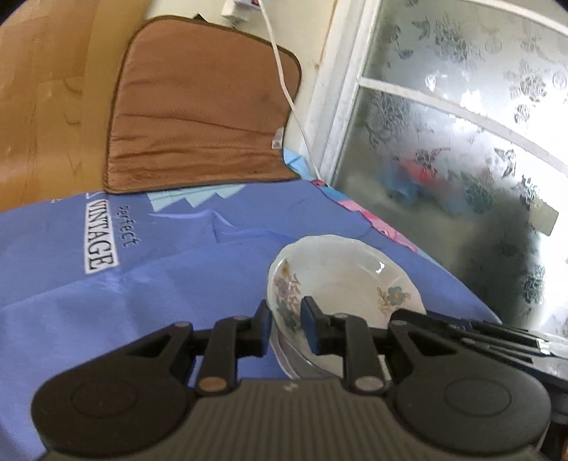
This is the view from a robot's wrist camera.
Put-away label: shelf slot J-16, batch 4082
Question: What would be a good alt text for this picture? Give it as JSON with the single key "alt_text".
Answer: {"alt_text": "A black gripper at a white floral dish above a blue cloth, with a brown cushion and frosted glass behind"}

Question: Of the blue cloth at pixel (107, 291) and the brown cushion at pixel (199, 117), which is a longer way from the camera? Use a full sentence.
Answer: Looking at the blue cloth at pixel (107, 291) and the brown cushion at pixel (199, 117), the one further back is the brown cushion.

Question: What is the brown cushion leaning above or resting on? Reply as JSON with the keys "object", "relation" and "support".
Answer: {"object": "brown cushion", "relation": "on", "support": "blue cloth"}

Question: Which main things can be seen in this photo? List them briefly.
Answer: Black gripper, white dishes, blue cloth, brown cushion, frosted patterned glass, white cable

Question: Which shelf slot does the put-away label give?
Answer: The label gives shelf slot J-16.

